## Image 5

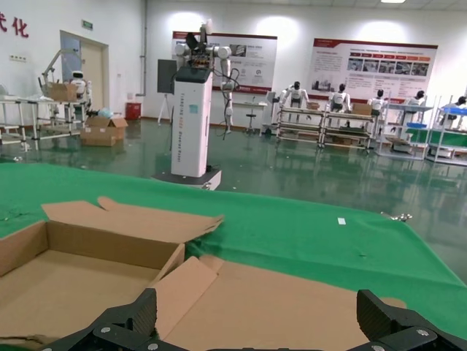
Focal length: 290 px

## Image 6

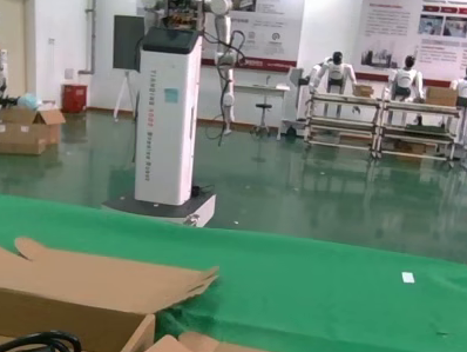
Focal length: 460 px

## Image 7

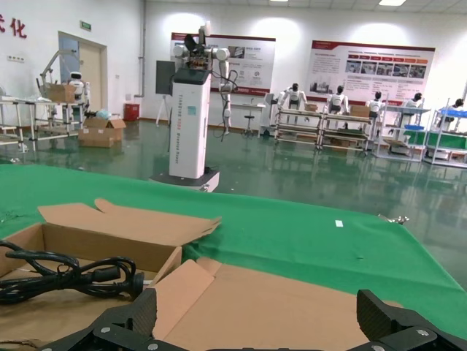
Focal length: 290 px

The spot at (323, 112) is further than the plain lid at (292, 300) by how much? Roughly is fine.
The gap is 553 centimetres.
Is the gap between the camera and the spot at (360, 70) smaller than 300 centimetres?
No.
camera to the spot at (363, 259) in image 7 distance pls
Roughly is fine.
Its depth is about 55 centimetres.
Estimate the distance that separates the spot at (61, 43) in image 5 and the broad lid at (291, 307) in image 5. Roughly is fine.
roughly 652 centimetres
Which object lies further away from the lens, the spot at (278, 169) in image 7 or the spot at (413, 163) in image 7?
The farther one is the spot at (413, 163) in image 7.
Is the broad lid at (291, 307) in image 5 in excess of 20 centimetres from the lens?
Yes.
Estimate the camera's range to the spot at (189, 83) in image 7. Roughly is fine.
About 242 centimetres.
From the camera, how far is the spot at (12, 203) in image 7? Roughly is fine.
It's roughly 65 centimetres from the lens.
